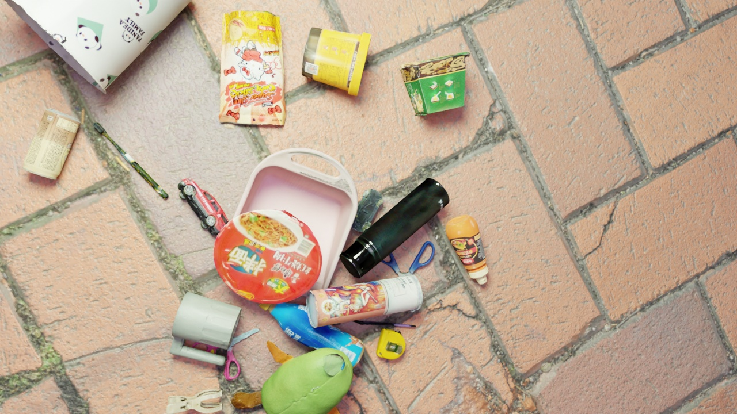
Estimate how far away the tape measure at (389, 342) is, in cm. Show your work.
Opposite edges: (390, 328), (390, 360)
Actual size across the view ~ 6.4 cm
Size in the image = 360 - 328 = 32 px
Focal length ~ 530 px
Depth = focal length * actual size / size in the image = 530 * 6.4 / 32 = 106.0 cm
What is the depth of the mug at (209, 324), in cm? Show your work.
Opposite edges: (213, 299), (194, 359)
Actual size across the view ~ 11.6 cm
Size in the image = sqrt((213 - 194)**2 + (359 - 299)**2) = 63 px
Depth = focal length * actual size / size in the image = 530 * 11.6 / 63 = 97.6 cm
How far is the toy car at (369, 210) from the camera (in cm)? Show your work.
Opposite edges: (377, 191), (356, 231)
Actual size across the view ~ 9.1 cm
Size in the image = sqrt((377 - 356)**2 + (231 - 191)**2) = 45 px
Depth = focal length * actual size / size in the image = 530 * 9.1 / 45 = 107.2 cm
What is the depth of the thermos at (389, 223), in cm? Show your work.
Opposite edges: (346, 269), (442, 186)
Actual size across the view ~ 25.0 cm
Size in the image = sqrt((442 - 346)**2 + (269 - 186)**2) = 127 px
Depth = focal length * actual size / size in the image = 530 * 25.0 / 127 = 104.3 cm
